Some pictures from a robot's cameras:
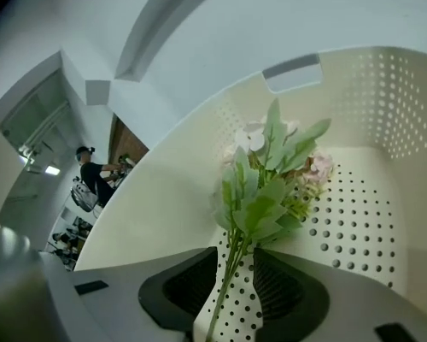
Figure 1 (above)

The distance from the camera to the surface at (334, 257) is 2.8 inches.
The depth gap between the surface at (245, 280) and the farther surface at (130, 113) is 35.1 inches.
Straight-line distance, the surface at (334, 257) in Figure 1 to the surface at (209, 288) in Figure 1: 4.6 inches.
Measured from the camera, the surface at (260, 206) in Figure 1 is 3.9 inches away.
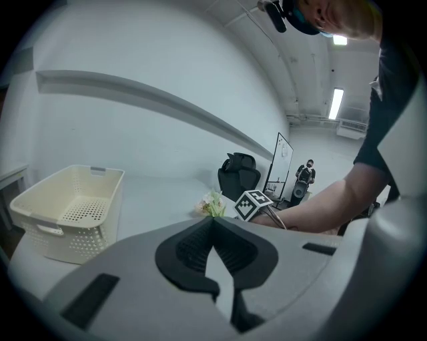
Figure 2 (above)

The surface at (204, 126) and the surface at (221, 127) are 11.6 inches apart.
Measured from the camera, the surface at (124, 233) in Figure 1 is 4.3 inches away.
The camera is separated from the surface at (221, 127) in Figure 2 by 52.5 inches.
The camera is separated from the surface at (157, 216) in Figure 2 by 13.9 inches.
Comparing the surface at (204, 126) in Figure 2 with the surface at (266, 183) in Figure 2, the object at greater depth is the surface at (266, 183) in Figure 2.
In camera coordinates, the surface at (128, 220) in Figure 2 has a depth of 10.6 inches.
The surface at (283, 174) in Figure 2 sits 81.0 inches from the camera.
